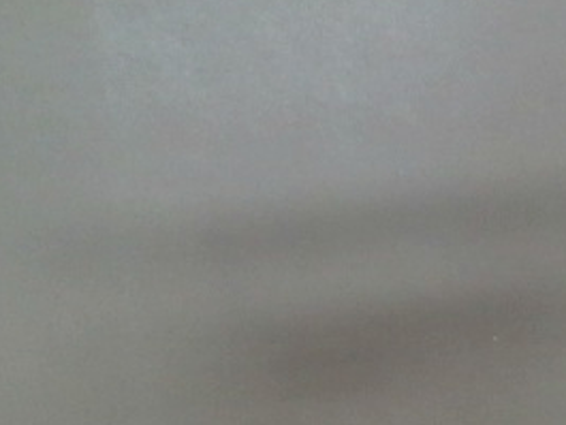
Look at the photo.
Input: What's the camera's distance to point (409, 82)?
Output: ~21.7 inches
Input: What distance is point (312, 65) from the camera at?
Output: ~21.8 inches
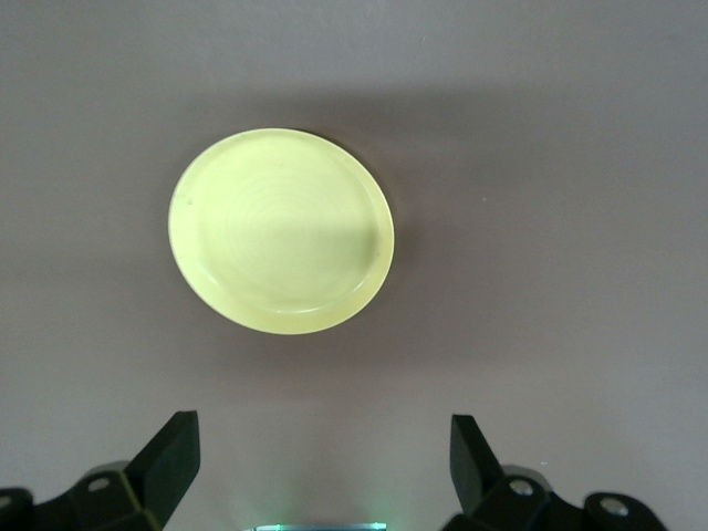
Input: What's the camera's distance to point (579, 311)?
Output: ~16.0 inches
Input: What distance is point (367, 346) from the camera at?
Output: ~16.7 inches
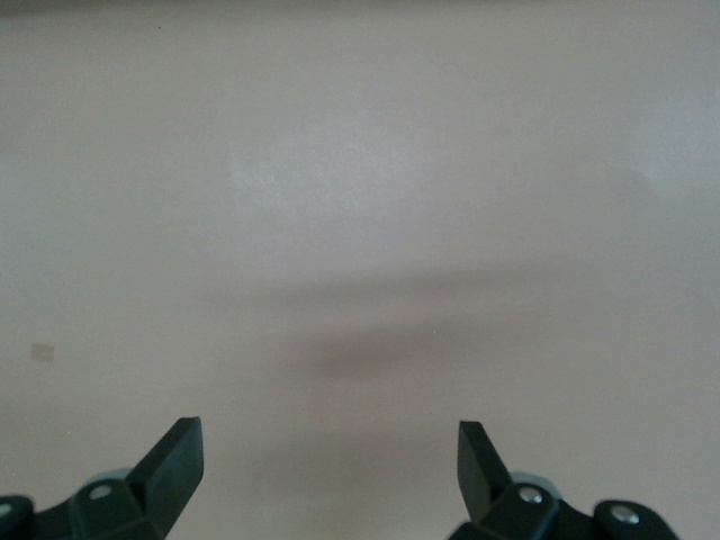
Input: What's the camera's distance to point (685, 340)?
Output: ~23.6 inches
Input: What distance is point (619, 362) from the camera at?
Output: ~23.6 inches
